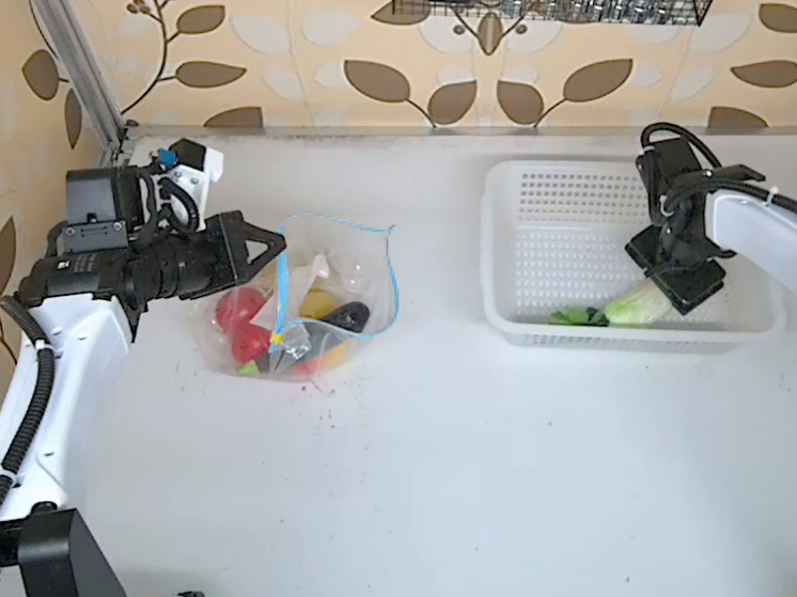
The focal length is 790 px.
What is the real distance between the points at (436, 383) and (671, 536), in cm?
31.1
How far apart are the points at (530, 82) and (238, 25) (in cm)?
43.4
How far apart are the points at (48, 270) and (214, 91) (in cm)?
65.9
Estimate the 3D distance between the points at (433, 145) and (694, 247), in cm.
55.6
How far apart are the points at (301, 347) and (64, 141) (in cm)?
57.4
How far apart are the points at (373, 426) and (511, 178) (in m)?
0.36
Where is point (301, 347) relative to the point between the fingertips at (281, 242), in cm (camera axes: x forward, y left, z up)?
1.9, -1.8, -11.1
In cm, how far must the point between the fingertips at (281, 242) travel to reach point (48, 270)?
26.1
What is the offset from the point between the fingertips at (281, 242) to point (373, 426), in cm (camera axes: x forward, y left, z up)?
12.1, -8.5, -22.3
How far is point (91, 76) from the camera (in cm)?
116.3
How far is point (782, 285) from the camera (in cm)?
64.8
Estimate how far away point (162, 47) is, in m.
1.15
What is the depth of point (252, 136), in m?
1.22
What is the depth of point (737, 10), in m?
1.08
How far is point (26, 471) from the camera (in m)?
0.45
